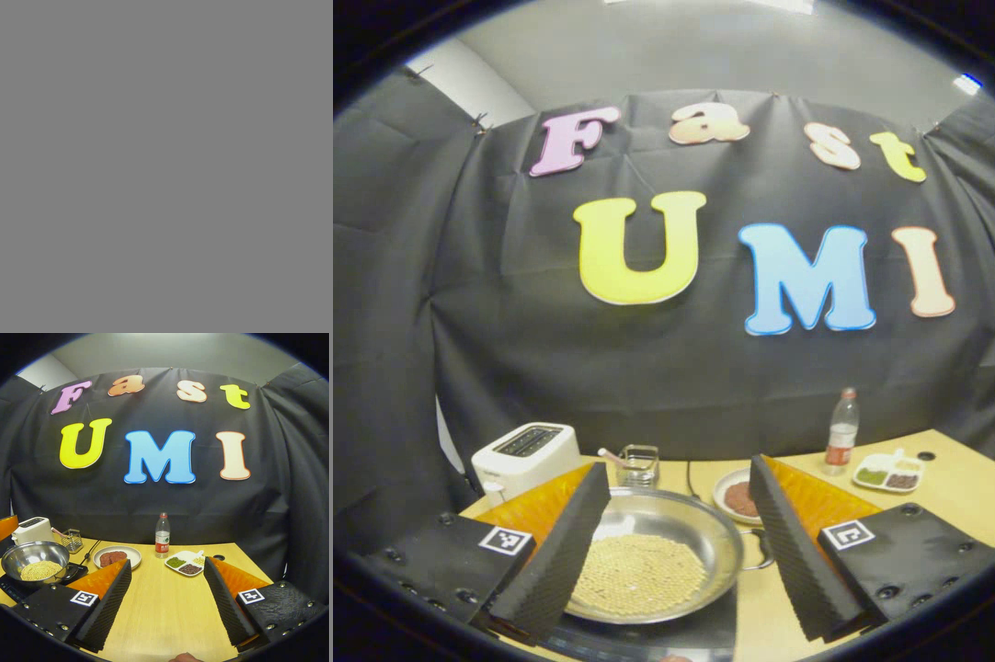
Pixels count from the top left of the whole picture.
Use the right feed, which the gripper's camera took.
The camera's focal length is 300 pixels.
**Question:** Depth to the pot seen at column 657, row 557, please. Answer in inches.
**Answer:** 11.2 in

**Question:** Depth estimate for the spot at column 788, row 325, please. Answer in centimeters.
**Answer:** 67.3 cm

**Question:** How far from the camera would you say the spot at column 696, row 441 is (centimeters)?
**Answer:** 70.0 cm

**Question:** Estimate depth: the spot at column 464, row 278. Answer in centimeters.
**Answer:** 75.2 cm

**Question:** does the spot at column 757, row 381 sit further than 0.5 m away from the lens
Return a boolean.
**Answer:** True

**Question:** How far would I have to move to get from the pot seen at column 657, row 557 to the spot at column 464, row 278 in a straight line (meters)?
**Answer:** 0.935 m

